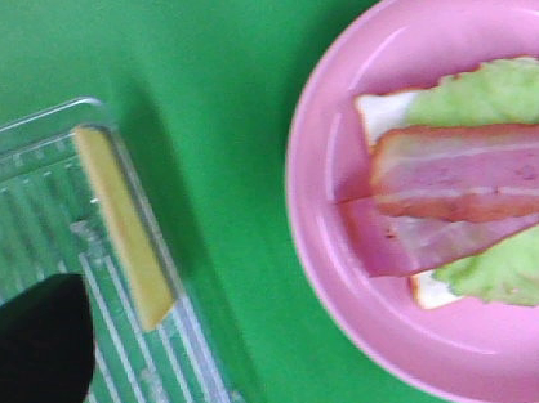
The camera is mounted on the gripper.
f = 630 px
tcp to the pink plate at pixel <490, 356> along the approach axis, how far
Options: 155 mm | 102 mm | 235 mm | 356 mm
155 mm
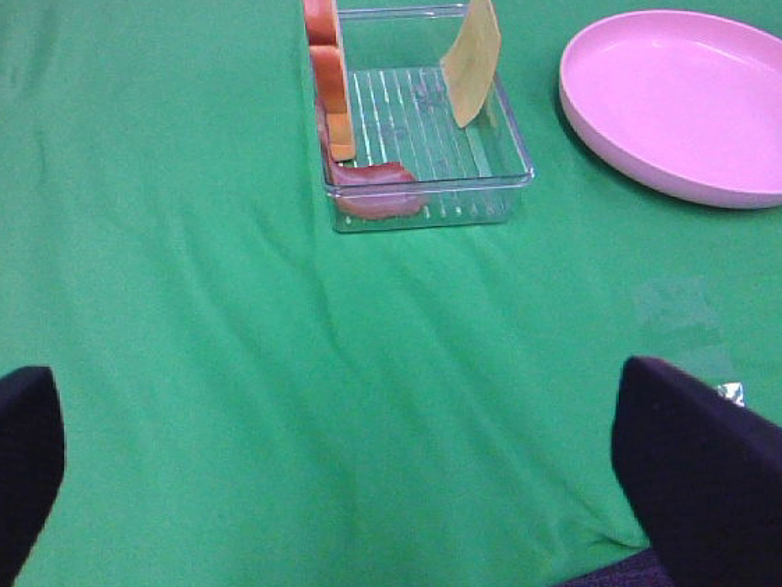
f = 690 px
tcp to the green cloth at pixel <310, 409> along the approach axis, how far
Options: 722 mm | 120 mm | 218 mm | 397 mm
218 mm
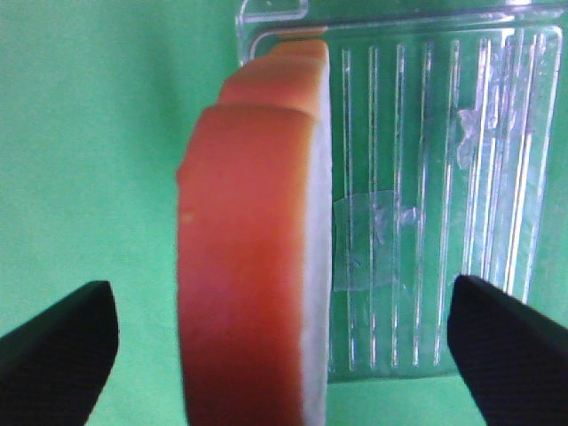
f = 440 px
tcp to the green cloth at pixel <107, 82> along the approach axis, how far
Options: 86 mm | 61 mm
86 mm
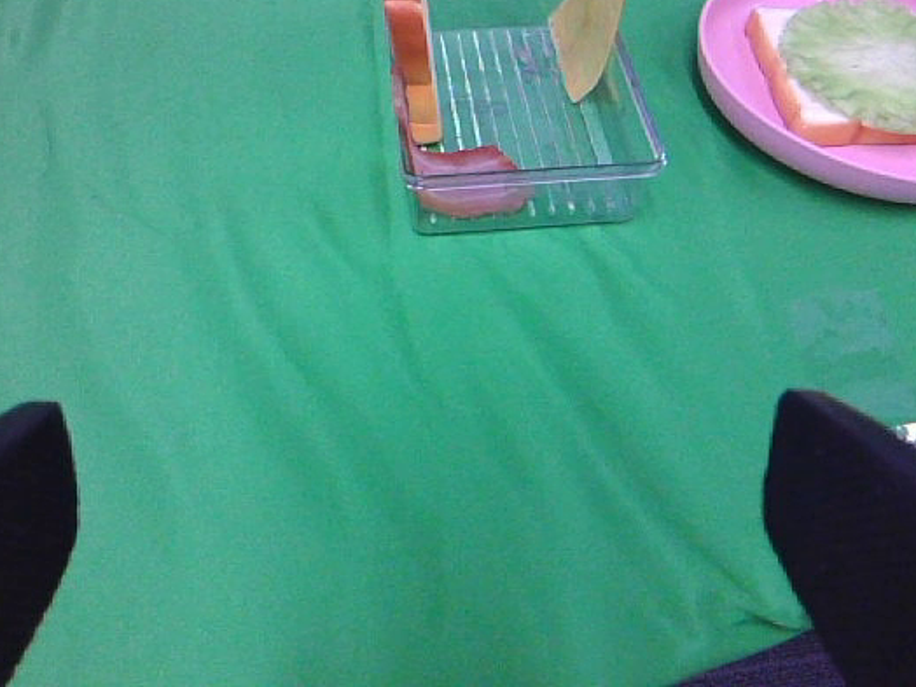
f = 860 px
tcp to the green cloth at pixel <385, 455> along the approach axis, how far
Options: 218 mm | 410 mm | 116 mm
218 mm
